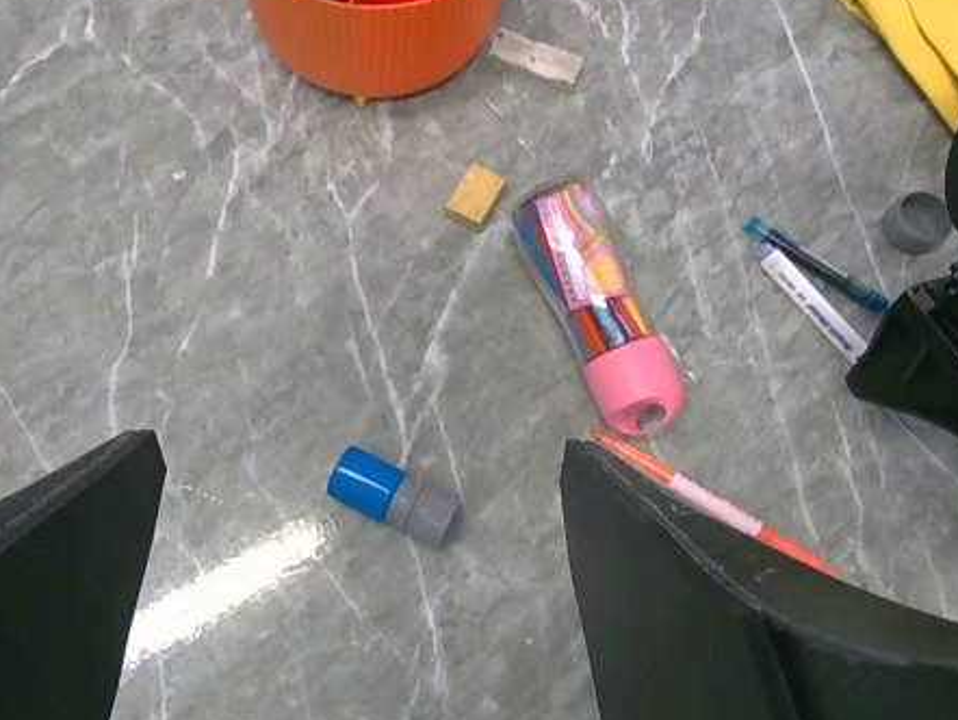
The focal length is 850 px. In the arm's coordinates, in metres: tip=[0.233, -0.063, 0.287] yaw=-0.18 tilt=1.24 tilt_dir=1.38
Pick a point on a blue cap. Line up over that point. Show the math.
Blue cap: at (365, 480)
Spot straight below the gripper: (371, 591)
Error right in the image ≈ -0.004 m
Error up in the image ≈ 0.048 m
Image right, in the arm's axes = (cos(yaw), sin(yaw)) = (cos(-0.18), sin(-0.18)) = (0.984, -0.179)
Image up, in the arm's axes = (-sin(yaw), cos(yaw)) = (0.179, 0.984)
Move = error right × image right + error up × image up = -0.004 × (0.984, -0.179) + 0.048 × (0.179, 0.984) = (0.005, 0.048) m
New position = tip + move = (0.233, -0.063) + (0.005, 0.048) = (0.238, -0.015) m
Distance to move = √(0.005² + 0.048²) = 0.048 m
Lined up before the move (within 0.02 m)? 0.048 ≥ 0.02, so no
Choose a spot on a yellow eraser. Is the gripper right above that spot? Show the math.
Yellow eraser: at (471, 202)
Spot straight below the gripper: (371, 591)
Error right in the image ≈ 0.051 m
Error up in the image ≈ 0.205 m
Image right, in the arm's axes = (cos(yaw), sin(yaw)) = (cos(-0.18), sin(-0.18)) = (0.984, -0.179)
Image up, in the arm's axes = (-sin(yaw), cos(yaw)) = (0.179, 0.984)
Move = error right × image right + error up × image up = 0.051 × (0.984, -0.179) + 0.205 × (0.179, 0.984) = (0.087, 0.193) m
New position = tip + move = (0.233, -0.063) + (0.087, 0.193) = (0.320, 0.130) m
Distance to move = √(0.087² + 0.193²) = 0.212 m
Lined up (within 0.02 m)? 0.212 ≥ 0.02, so no
